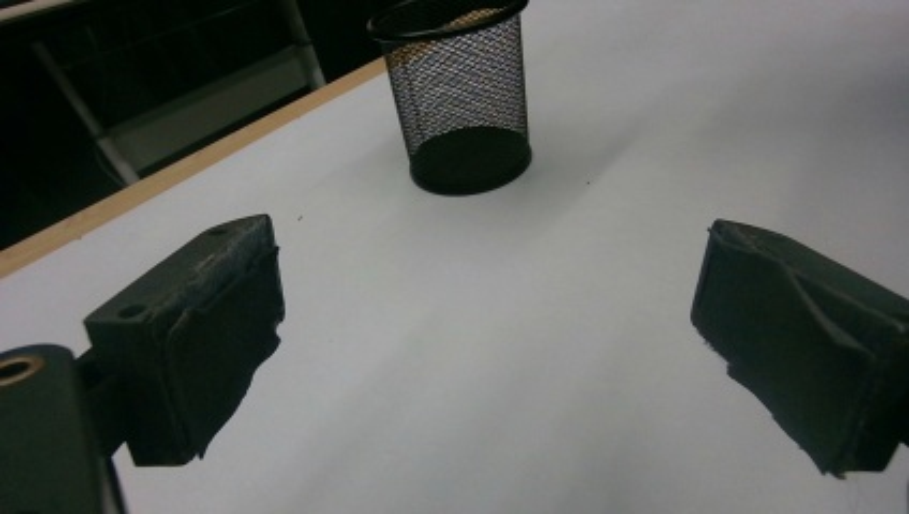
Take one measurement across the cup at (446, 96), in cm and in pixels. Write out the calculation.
Physical span ≈ 7.5 cm
Opposite edges: (395, 98), (524, 94)
Span in the image = √((524 − 395)² + (98 − 94)²) = 129 px
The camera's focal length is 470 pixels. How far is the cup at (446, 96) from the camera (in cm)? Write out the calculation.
Distance from the camera = focal length × physical span ÷ span in the image = 470 × 7.5 ÷ 129 = 27.3 cm
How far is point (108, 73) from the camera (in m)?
1.430
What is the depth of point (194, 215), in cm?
33.4
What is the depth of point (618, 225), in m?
0.248
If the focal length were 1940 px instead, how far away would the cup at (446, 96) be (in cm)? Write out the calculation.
Distance from the camera = focal length × physical span ÷ span in the image = 1940 × 7.5 ÷ 129 = 112.8 cm
